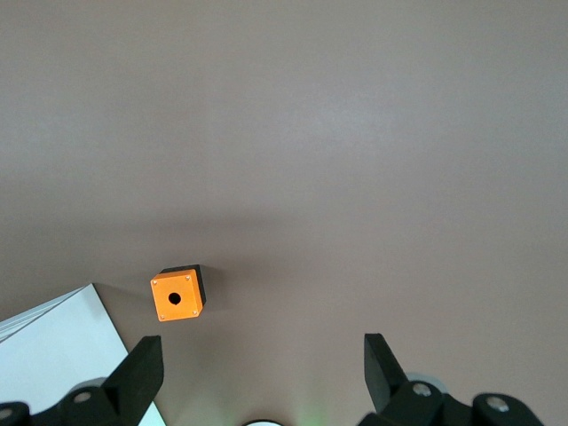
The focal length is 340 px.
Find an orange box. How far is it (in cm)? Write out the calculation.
Location: (178, 290)
Edges: (154, 297), (203, 288)
Span in pixels = sqrt((203 - 154)^2 + (297 - 288)^2) = 50 px
Physical span: about 8.7 cm
Distance from the camera = focal length * physical span / span in pixels = 340 * 8.7 / 50 = 59.2 cm
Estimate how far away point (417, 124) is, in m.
0.606
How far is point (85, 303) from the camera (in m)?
0.613
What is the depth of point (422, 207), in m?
0.631
